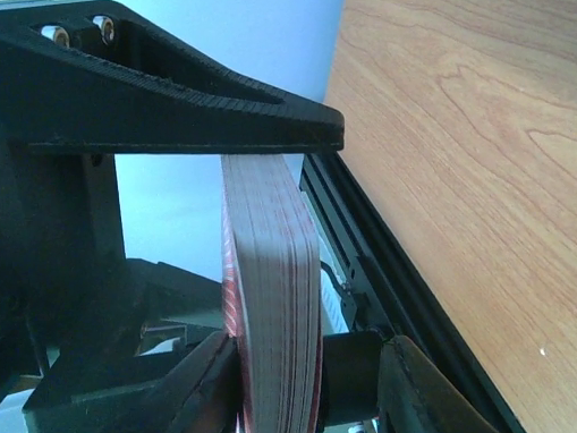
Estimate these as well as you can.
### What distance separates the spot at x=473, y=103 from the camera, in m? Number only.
0.241

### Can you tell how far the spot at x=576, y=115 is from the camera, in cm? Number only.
17.7

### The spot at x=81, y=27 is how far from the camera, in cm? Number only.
9.9

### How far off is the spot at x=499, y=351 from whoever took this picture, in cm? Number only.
22.6

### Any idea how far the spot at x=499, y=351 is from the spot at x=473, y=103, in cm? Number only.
13.4

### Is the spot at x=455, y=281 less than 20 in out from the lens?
Yes.

